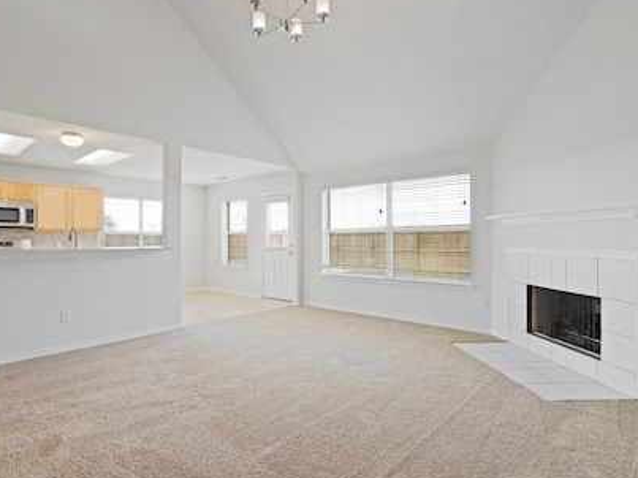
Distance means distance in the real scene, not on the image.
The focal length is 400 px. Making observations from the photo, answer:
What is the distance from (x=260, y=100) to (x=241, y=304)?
356cm

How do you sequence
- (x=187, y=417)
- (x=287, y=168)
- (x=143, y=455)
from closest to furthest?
(x=143, y=455) < (x=187, y=417) < (x=287, y=168)

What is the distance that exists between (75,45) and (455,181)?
193 inches

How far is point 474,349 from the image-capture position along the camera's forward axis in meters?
4.53

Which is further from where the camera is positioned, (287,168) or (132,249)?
(287,168)

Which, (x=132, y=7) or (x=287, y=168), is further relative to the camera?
(x=287, y=168)

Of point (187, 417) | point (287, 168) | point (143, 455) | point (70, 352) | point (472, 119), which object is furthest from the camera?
point (287, 168)

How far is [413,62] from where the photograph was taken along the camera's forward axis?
14.9 feet

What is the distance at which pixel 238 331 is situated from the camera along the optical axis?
5118 millimetres

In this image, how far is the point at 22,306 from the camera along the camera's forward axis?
12.4 feet

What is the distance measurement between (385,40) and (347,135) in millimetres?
1716

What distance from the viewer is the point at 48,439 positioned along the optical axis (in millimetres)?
2283

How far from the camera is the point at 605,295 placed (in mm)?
3536

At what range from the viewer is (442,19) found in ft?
13.2

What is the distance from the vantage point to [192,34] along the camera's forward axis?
5.15m

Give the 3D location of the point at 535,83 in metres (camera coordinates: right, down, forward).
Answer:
(2.24, -1.63, 4.46)

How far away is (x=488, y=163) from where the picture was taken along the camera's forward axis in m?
5.41

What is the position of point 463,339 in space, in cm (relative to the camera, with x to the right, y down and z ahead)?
(168, 120, 495)

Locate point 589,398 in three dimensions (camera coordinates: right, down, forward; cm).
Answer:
(203, 121, 323)

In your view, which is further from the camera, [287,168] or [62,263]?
[287,168]

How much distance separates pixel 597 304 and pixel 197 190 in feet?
25.4

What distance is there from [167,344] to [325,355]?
1.80m

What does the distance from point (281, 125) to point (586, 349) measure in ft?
15.6
